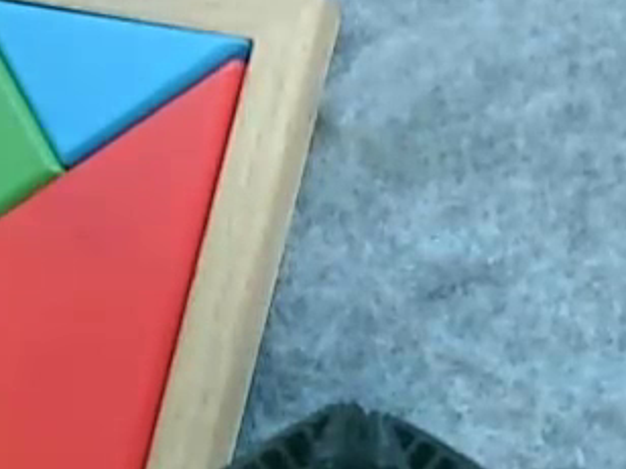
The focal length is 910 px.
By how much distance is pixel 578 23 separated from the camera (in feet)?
0.451

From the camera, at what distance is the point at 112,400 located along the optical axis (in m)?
0.137

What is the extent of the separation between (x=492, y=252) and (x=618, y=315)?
2.1 cm

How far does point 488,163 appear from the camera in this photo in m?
0.138

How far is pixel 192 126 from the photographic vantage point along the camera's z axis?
142 mm

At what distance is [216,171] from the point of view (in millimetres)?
141

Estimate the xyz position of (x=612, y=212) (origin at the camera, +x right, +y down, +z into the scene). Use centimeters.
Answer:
(4.4, -0.3, 13.2)

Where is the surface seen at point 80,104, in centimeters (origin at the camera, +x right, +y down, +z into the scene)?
(-3.5, -2.0, 14.6)

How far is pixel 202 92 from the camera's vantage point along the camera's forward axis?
14.2 cm

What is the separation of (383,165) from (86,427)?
0.192ft

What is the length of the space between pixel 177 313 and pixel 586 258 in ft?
0.199

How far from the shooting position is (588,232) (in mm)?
132

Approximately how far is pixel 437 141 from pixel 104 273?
5.4 cm

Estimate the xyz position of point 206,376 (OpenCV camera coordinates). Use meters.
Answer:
(-0.015, 0.021, 0.135)

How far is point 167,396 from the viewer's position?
0.136m

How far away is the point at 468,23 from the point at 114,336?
7.2cm

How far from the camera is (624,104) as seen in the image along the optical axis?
134 mm

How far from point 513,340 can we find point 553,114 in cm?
3.5
